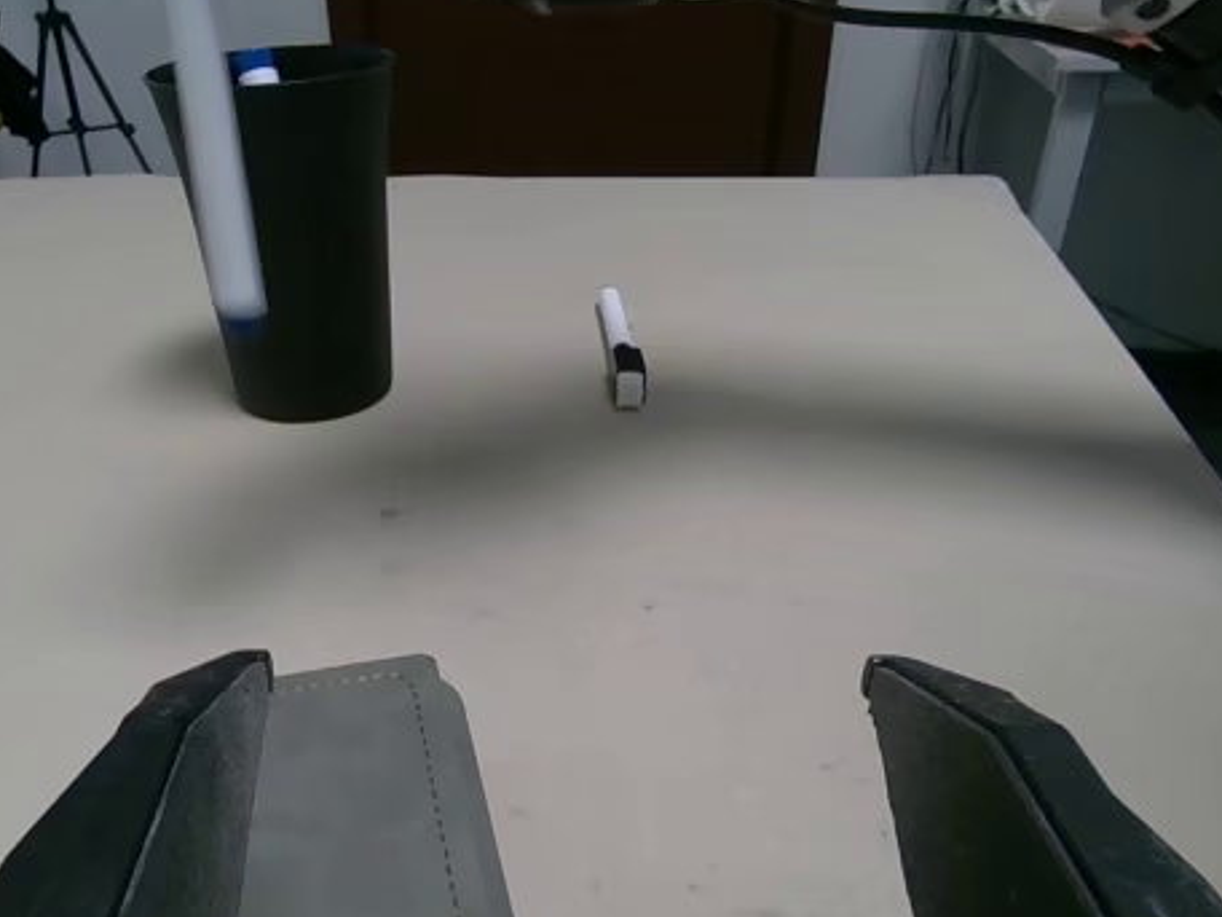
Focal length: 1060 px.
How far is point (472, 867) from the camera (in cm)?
17.9
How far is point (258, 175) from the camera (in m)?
0.33
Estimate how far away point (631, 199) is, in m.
0.60
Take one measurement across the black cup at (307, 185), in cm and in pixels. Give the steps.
Physical size ≈ 13.3 cm
Edges: (306, 419), (309, 47)
Size in pixels = sqrt((309 - 306)^2 + (419 - 47)^2) = 372 px
